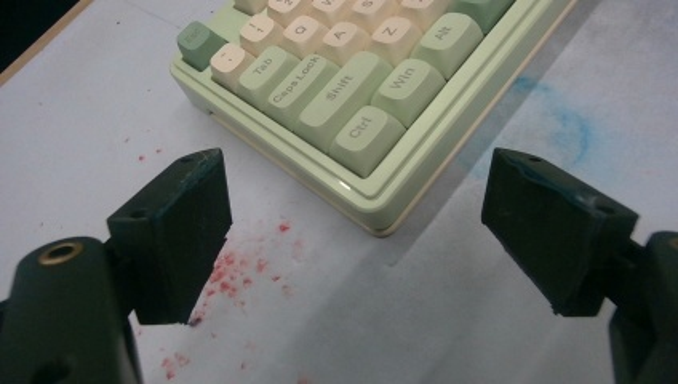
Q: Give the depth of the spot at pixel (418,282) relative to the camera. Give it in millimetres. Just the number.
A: 117
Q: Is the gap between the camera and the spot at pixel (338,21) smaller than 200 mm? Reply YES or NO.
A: YES.
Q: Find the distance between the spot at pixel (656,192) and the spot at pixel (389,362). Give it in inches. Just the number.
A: 3.8
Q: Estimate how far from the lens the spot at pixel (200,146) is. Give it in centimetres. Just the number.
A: 18.5
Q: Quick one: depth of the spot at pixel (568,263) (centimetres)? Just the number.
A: 7.3
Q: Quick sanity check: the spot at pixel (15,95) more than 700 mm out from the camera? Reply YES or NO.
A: NO.
